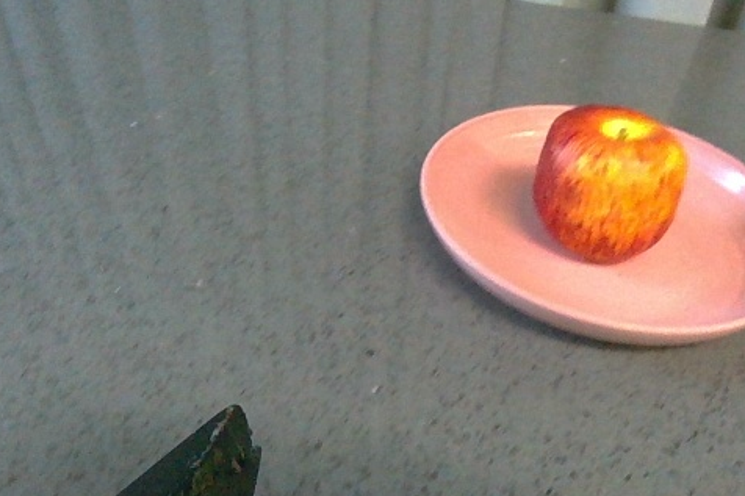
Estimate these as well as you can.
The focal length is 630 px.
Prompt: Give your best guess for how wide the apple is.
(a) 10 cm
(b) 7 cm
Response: b

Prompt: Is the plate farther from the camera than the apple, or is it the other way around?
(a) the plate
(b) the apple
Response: a

